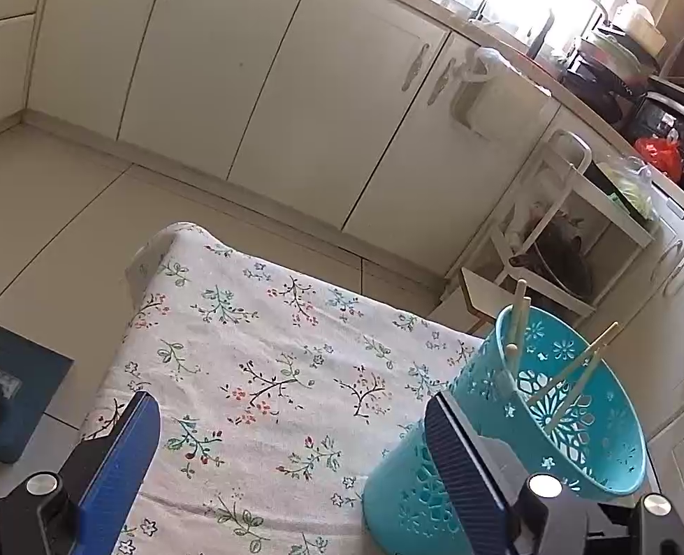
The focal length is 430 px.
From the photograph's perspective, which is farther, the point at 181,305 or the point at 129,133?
the point at 129,133

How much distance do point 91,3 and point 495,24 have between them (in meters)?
1.38

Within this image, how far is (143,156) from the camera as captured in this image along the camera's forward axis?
1173 mm

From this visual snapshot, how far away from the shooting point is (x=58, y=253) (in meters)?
0.83

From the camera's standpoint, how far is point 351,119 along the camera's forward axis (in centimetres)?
110.2

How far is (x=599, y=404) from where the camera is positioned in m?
0.25

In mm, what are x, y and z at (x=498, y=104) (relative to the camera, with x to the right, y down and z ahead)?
(388, -416, 936)

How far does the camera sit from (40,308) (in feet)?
2.31

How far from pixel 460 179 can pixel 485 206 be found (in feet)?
0.39

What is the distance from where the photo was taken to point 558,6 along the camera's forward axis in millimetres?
1322

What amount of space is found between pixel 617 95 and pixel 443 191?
912mm

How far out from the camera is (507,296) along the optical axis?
3.511 feet

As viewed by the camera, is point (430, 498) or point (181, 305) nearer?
point (430, 498)

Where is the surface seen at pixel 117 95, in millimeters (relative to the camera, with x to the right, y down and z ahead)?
(-641, -543, 1050)

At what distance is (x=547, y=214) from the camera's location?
0.98 m

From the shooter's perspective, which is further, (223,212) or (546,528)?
(223,212)

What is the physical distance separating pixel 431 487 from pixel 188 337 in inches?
8.03
